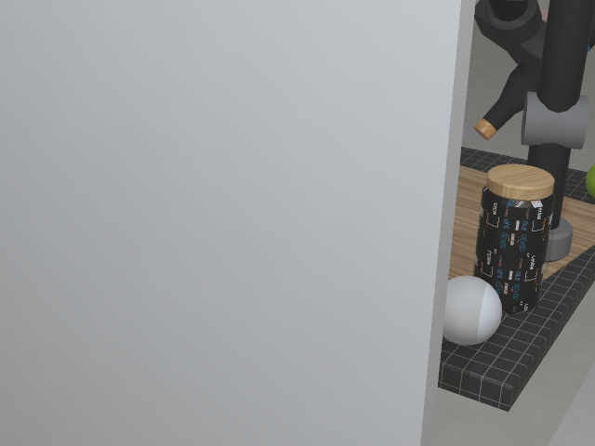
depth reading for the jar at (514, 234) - 82.4 centimetres
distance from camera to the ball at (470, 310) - 77.9 centimetres
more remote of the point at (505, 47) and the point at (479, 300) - the point at (505, 47)
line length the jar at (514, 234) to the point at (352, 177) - 38.7 centimetres
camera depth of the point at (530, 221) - 81.8 centimetres
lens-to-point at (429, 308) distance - 48.8 centimetres
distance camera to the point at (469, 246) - 101.0 centimetres
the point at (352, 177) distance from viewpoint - 48.5 centimetres
